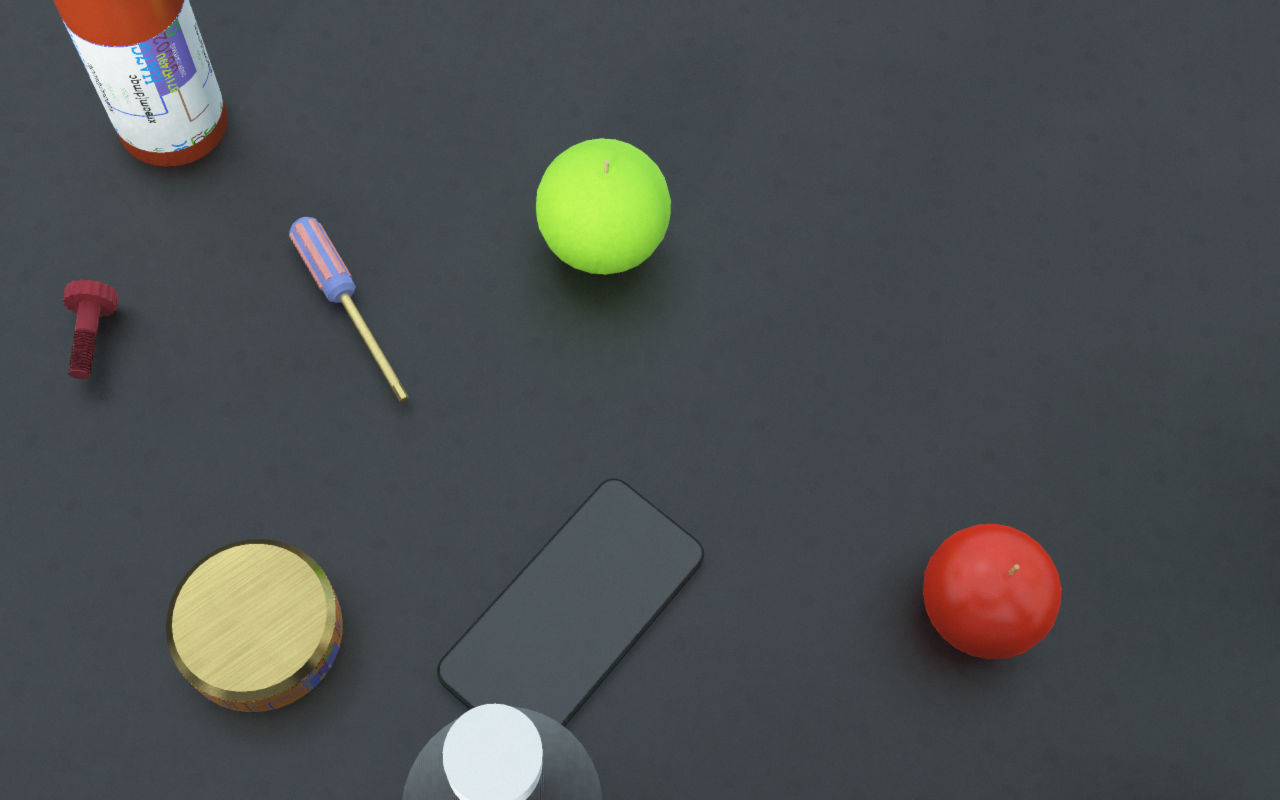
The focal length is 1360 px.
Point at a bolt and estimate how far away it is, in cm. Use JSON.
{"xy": [88, 312], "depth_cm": 77.1}
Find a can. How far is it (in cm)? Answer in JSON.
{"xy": [254, 625], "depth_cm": 68.8}
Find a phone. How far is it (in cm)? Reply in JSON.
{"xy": [574, 607], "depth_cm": 73.0}
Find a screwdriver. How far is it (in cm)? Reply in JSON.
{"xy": [337, 285], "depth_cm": 79.0}
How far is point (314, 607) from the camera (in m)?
0.69
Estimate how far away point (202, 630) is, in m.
0.69
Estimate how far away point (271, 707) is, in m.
0.70
